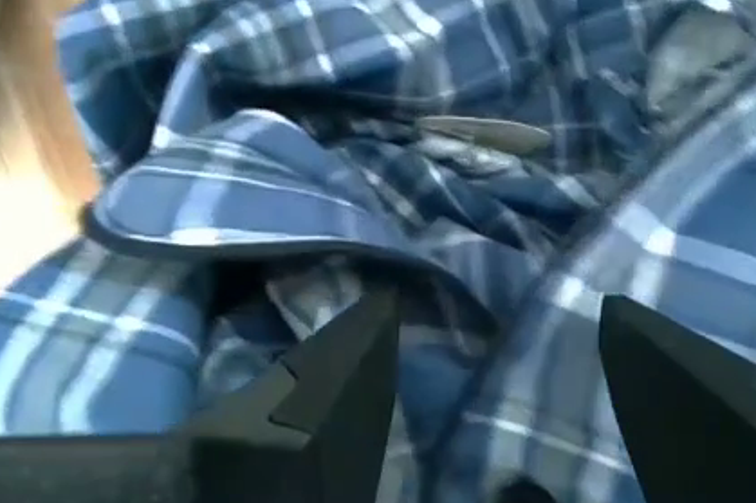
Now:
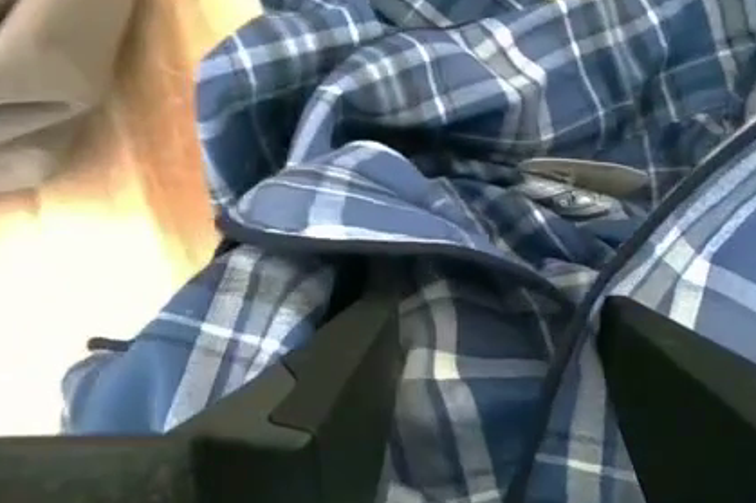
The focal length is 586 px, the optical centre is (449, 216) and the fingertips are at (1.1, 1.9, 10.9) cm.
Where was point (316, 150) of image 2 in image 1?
[189, 116]
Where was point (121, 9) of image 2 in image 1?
out of view
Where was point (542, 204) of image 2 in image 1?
[440, 163]
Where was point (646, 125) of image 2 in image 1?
[554, 80]
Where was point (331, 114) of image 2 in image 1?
[200, 74]
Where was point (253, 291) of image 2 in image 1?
[103, 270]
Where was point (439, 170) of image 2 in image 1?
[336, 129]
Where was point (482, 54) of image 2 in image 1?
[374, 8]
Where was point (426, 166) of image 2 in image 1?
[323, 126]
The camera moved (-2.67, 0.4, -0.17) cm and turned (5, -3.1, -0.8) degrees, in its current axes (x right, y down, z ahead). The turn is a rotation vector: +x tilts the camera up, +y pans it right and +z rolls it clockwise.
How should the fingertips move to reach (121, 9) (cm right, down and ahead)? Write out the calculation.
Match in image 1: out of view, so can't triangulate
Depth ≈ 25.1 cm
Right of the camera ≈ -14.2 cm
Down from the camera ≈ -9.0 cm
From the fingertips = (right, down, depth) - fingertips = (-14.2, -9.0, 25.1) - (1.1, 1.9, 10.9) = (-15.3, -10.9, 14.2) cm
Would closing now pinch that exact spot? no
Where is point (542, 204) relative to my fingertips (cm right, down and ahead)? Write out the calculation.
Match in image 1: (440, 163)
Lens distortion: small
Corrected for the turn = (440, 163) rotated by (-5, 3.1, 0.8) degrees = (472, 214)
Shift in x = 472 - 542 = -70 px
Pixels from centre = 472 - 449 = 23 px
Depth = (focal length × move right - pixels from centre × move ahead) / shift = (586 × (-2.67) - 23 × (-0.17)) / (-70) = (-1564.62 - (-3.91)) / (-70) = -1560.71 / (-70) = 22.3 cm
Right of the camera = (x - centre x) × depth / focal length = (542 - 449) × 22.3 / 586 = 3.5 cm
Down from the camera = (y - centre y) × depth / focal length = (204 - 216) × 22.3 / 586 = -0.5 cm
From the fingertips = (right, down, depth) - fingertips = (3.5, -0.5, 22.3) - (1.1, 1.9, 10.9) = (2.4, -2.4, 11.4) cm
Would closing now pinch that exact spot? no
